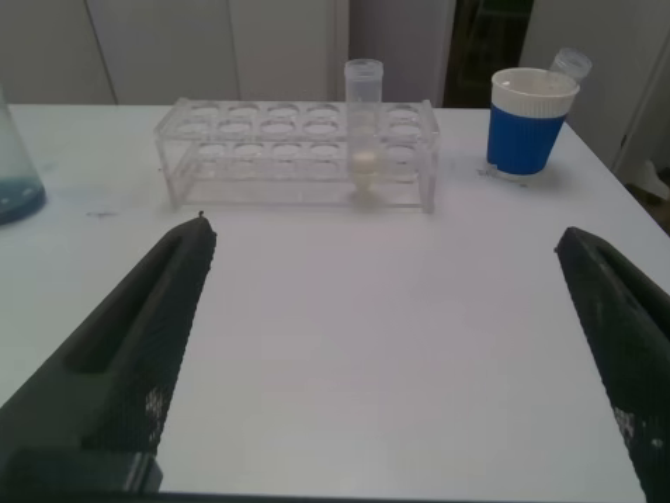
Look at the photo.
Looking at the blue cup at pixel (x=527, y=104), how wide is it? Report lengths in inches.
=> 2.5 inches
Where along the depth axis is the blue cup at pixel (x=527, y=104), counting from the camera? Report lengths in inches.
=> 15.8 inches
How long would the blue cup at pixel (x=527, y=104) be if I held it up to a ruler? Report lengths in inches.
=> 4.1 inches
